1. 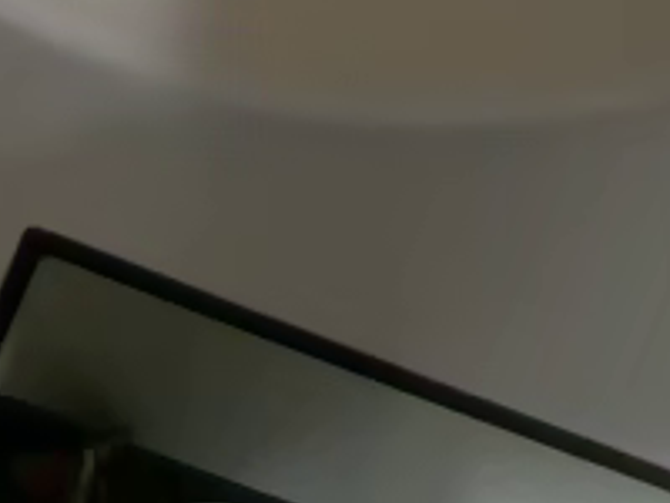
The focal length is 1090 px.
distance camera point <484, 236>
Depth: 9.7 cm.
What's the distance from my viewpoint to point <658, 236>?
10.2 cm.
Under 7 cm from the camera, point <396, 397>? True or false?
false
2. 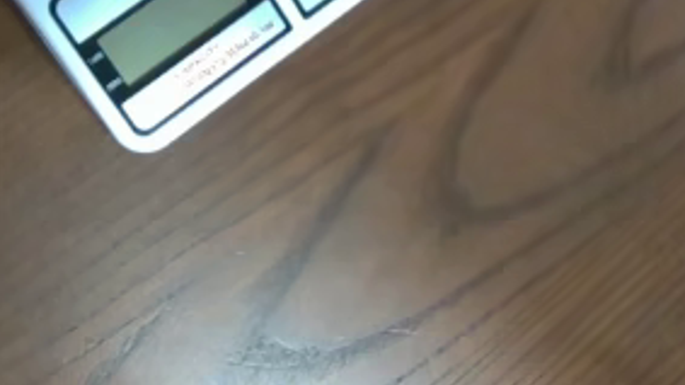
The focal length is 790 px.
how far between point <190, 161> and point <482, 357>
I'd say 14.5 cm.
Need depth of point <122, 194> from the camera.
I'd say 27.5 cm.
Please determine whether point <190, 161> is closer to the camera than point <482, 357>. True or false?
true
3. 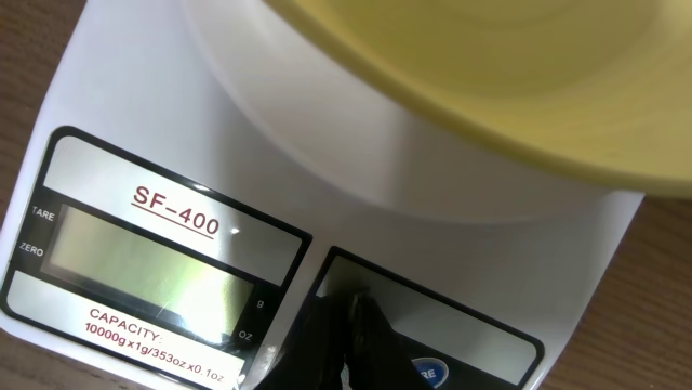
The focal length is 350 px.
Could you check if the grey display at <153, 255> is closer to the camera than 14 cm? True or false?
true
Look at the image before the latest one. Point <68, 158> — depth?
Point <68, 158> sits about 26.7 cm away.
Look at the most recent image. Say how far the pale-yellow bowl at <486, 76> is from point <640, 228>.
Roughly 8.5 cm in a straight line.
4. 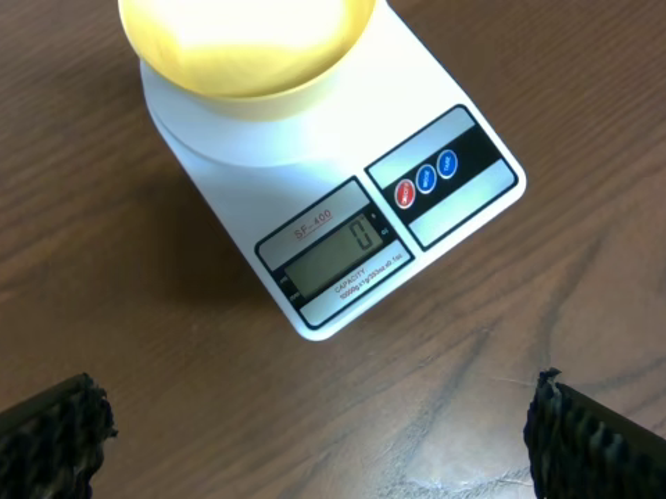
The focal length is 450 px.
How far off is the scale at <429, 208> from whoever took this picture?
It's about 24.4 cm away.
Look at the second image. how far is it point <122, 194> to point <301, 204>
Close to 6.8 cm.
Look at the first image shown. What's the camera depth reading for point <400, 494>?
About 10.3 cm from the camera.
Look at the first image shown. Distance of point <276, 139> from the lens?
Estimated at 8.9 cm.
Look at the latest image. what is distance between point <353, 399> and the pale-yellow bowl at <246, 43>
It's about 19.8 cm.
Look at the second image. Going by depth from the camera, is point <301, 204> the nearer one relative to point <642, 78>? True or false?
true
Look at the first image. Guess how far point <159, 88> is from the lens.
8.4 cm from the camera.
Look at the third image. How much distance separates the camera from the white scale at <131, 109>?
Around 8.4 cm.
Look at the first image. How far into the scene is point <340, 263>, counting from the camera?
9.4 cm.
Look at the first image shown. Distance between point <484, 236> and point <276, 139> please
2.0 cm
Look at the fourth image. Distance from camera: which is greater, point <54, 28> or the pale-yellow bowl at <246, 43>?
Looks like point <54, 28>.
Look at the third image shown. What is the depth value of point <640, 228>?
About 12.0 cm from the camera.
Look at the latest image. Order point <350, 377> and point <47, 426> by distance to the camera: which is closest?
Point <47, 426> is closer to the camera.
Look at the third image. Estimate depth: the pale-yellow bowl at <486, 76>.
Roughly 8.6 cm from the viewpoint.
